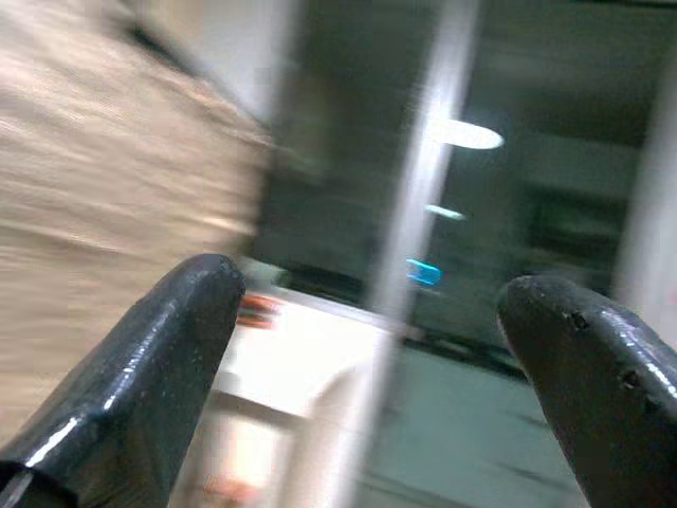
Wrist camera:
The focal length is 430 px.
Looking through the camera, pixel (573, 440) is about 7.7 cm away.
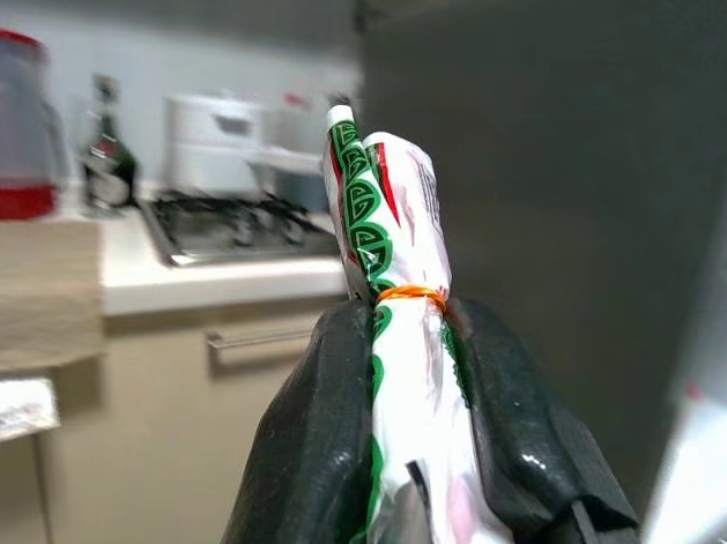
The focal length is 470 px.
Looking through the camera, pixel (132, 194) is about 87.5 cm away.
